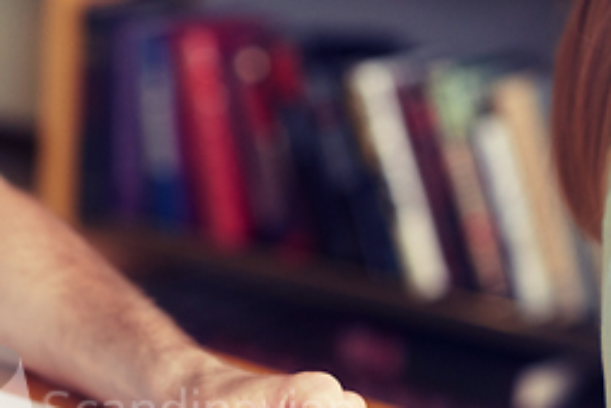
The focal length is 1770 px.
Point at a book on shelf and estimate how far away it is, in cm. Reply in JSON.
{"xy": [542, 191], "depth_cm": 156.0}
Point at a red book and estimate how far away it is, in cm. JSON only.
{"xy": [211, 136], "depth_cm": 171.1}
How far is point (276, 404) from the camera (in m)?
0.898
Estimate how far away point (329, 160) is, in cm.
163.9
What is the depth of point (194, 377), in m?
0.951
